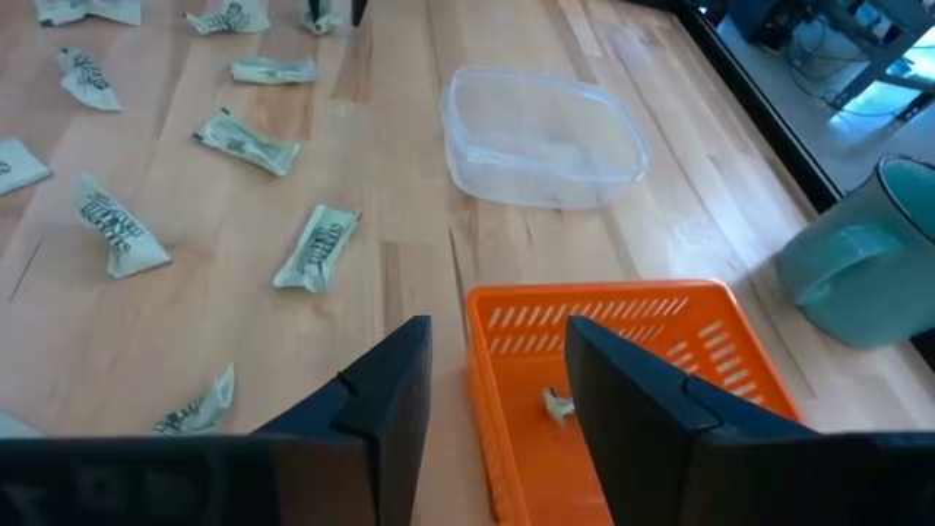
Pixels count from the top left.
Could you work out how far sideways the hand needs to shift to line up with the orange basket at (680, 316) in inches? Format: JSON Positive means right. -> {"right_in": 4.4}
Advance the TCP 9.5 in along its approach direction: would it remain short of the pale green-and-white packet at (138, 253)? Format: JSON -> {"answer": false}
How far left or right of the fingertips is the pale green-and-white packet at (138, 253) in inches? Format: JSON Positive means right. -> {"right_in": -6.7}
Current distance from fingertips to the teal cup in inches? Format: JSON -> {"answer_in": 12.0}
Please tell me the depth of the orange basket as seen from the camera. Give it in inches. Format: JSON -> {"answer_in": 10.6}
